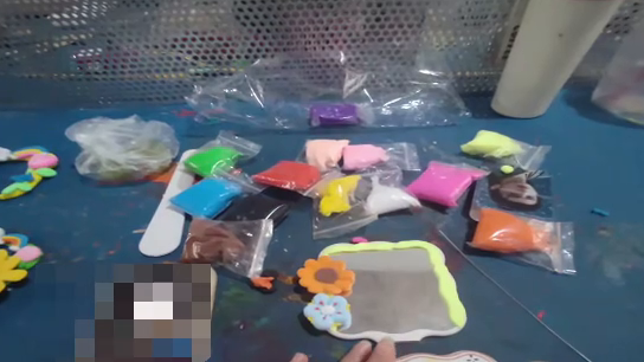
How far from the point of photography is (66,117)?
1.779ft

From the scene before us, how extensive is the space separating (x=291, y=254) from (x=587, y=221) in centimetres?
26.7

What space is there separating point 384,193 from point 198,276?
0.185 metres

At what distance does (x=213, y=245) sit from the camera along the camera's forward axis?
0.292m

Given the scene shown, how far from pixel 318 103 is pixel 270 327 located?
0.365 metres

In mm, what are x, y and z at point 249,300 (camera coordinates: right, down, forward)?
(-55, 120, 272)

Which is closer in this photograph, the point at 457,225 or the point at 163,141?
the point at 457,225

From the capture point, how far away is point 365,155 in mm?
405

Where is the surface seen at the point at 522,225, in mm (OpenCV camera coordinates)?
(163, 49, 302)

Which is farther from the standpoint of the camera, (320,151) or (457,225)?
(320,151)

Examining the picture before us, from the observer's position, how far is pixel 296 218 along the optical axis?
34.3cm

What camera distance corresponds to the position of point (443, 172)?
0.376m

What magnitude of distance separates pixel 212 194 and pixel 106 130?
0.155m

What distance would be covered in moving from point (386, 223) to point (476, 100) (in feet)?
0.990

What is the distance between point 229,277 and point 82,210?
0.646ft

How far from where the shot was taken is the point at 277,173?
14.63 inches

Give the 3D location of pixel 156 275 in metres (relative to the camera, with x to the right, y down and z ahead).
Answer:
(-0.134, 0.102, 0.296)

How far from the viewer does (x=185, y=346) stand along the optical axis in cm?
23.2

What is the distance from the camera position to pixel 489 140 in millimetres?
413

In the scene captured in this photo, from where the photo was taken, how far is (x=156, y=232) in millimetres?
333
